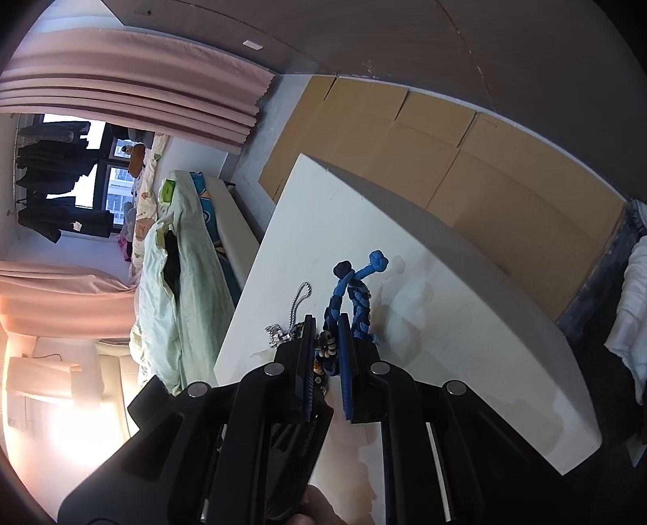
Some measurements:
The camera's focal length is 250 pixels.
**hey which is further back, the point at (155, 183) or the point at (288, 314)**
the point at (155, 183)

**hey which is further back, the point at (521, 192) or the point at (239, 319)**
the point at (521, 192)

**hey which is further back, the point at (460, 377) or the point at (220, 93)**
the point at (220, 93)

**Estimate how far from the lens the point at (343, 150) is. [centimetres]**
86.7 cm

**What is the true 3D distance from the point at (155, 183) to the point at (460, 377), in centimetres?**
189.4 cm

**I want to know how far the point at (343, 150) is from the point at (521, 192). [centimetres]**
63.6 cm

